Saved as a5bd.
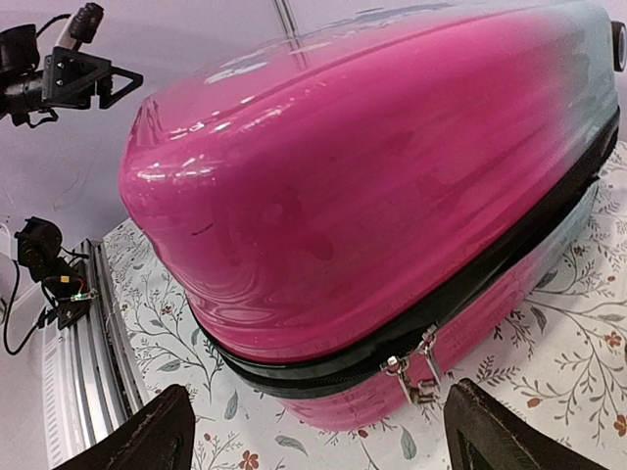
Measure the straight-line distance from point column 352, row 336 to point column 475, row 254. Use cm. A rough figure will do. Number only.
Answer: 7
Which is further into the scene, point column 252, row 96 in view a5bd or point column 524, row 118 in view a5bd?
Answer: point column 524, row 118 in view a5bd
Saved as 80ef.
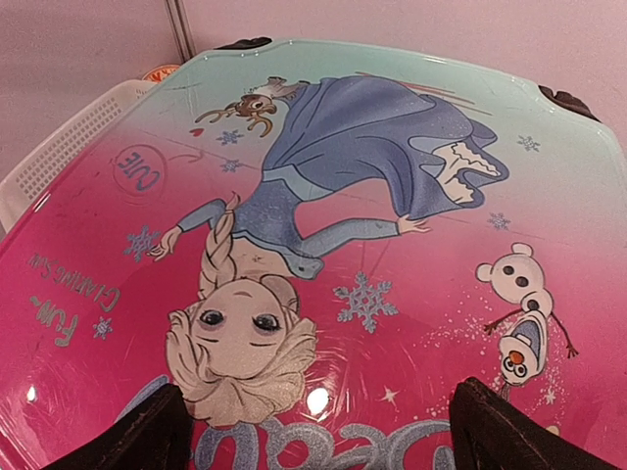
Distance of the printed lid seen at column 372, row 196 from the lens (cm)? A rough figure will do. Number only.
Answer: 15
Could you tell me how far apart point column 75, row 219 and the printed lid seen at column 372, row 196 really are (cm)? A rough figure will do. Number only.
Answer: 16
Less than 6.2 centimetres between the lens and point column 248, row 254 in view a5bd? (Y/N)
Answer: N
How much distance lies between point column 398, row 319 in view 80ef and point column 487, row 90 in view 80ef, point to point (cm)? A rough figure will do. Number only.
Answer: 19
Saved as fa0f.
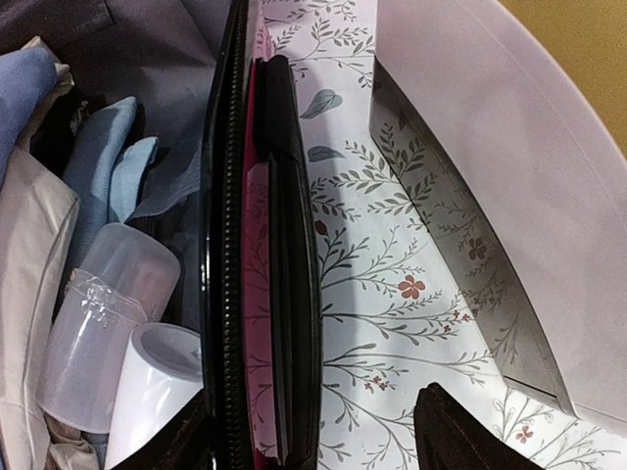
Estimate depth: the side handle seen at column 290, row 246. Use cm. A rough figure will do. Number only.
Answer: 12
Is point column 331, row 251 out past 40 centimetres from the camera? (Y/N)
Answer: N
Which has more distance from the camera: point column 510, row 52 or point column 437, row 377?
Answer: point column 437, row 377
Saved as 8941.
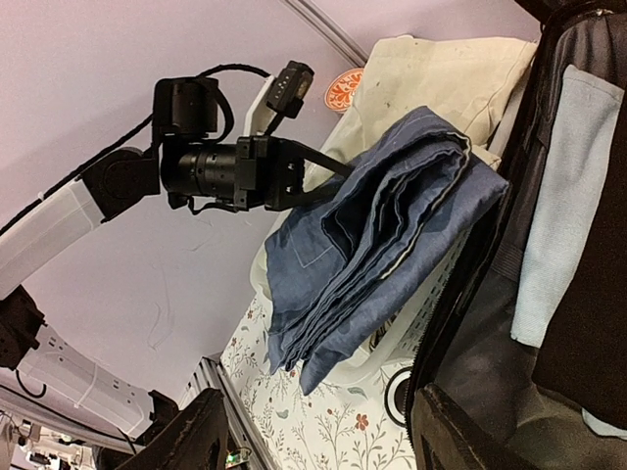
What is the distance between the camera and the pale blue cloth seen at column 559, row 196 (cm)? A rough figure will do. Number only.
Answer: 20
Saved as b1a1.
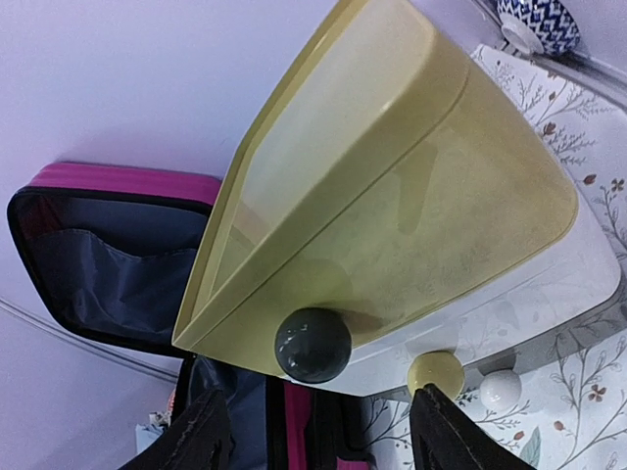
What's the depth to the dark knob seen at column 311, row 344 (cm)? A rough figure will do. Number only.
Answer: 11
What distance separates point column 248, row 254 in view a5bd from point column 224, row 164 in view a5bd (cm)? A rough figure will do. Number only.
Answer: 3
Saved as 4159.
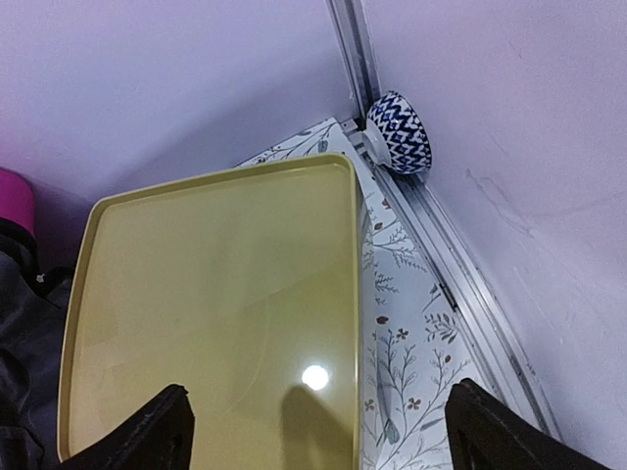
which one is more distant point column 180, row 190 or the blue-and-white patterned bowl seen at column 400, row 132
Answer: blue-and-white patterned bowl seen at column 400, row 132
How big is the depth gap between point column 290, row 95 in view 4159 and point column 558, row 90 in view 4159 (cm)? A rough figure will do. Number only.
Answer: 28
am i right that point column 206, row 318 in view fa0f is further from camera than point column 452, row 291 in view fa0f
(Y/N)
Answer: N
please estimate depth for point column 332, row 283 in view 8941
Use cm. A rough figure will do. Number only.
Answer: 21
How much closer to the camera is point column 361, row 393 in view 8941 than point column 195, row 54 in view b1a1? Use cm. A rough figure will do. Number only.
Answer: 5
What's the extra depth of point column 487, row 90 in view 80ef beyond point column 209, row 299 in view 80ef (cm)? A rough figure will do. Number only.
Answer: 8
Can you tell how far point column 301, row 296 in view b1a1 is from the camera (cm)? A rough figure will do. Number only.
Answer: 11
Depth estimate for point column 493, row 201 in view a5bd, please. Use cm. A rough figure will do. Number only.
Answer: 14
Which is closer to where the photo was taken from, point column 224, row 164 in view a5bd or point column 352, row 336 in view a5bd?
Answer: point column 224, row 164 in view a5bd
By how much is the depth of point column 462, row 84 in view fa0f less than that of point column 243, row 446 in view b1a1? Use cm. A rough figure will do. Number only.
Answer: 38
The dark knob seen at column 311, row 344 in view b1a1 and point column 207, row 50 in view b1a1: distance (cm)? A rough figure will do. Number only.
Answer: 42
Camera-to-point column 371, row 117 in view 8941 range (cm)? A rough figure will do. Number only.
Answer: 38
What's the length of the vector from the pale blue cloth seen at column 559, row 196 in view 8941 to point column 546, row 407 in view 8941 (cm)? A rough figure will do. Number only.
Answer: 16
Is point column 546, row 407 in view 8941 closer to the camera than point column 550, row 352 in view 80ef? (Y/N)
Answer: N
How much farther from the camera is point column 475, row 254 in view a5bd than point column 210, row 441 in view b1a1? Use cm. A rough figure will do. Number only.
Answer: 7
